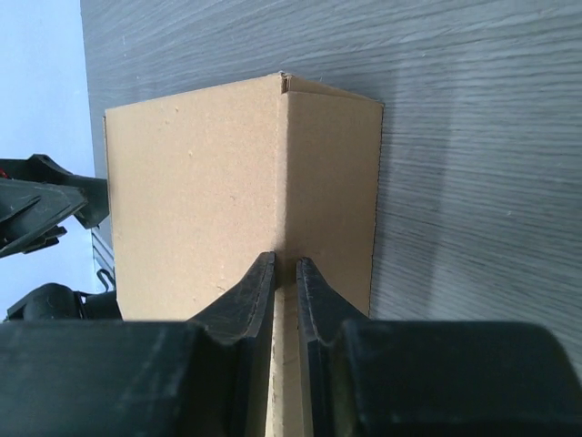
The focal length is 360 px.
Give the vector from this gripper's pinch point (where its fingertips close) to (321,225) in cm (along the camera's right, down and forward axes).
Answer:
(1.5, -1.5, 0.3)

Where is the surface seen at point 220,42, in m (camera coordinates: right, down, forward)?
(-0.056, -0.136, 0.274)

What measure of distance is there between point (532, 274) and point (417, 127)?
74mm

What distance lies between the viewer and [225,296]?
0.316 ft

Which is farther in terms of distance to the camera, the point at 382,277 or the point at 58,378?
the point at 382,277

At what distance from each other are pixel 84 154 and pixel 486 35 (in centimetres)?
76.9

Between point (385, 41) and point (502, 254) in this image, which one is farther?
point (385, 41)

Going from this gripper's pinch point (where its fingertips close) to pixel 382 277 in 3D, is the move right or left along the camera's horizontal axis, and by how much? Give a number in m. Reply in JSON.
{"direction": "right", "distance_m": 0.049}

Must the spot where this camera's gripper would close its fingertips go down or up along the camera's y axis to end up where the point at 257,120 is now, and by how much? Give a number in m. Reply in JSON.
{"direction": "up", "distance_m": 0.057}

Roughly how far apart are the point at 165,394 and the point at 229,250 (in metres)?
0.142

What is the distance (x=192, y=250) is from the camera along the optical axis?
205mm

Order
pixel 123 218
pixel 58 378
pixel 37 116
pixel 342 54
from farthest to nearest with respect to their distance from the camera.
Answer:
pixel 37 116, pixel 123 218, pixel 342 54, pixel 58 378

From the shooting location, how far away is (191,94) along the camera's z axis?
0.613ft

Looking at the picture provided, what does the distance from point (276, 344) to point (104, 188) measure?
332 millimetres

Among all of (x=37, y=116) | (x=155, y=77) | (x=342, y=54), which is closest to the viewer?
(x=342, y=54)

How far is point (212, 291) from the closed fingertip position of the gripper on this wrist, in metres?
0.061

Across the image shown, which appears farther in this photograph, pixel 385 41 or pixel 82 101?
pixel 82 101

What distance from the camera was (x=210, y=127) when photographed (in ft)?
0.572

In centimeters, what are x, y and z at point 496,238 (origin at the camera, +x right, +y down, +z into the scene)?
(7.9, 0.8, 13.7)

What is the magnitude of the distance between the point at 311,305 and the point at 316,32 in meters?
0.164

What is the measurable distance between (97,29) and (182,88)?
0.326 m

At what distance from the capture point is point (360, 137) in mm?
160

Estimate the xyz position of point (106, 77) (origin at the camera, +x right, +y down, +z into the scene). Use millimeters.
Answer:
(-280, -211, 532)

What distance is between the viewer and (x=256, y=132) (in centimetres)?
14.6

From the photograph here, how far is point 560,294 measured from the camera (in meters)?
0.123

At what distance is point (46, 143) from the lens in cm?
67.4

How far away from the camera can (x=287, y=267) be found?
0.143 m
